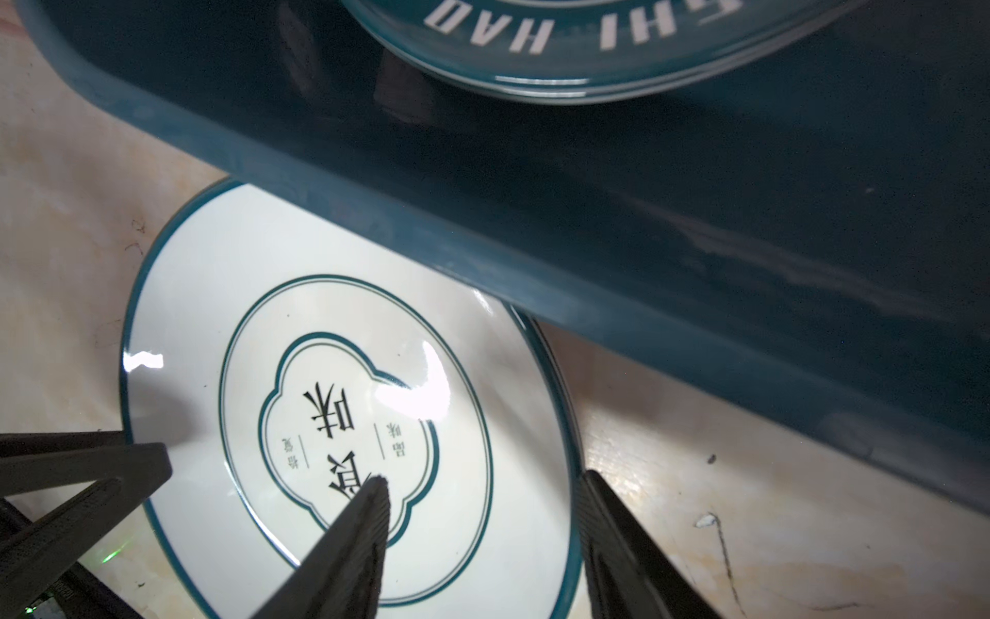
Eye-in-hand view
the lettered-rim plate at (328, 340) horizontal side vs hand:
Left.
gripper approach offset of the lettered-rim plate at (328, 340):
5.5 cm.
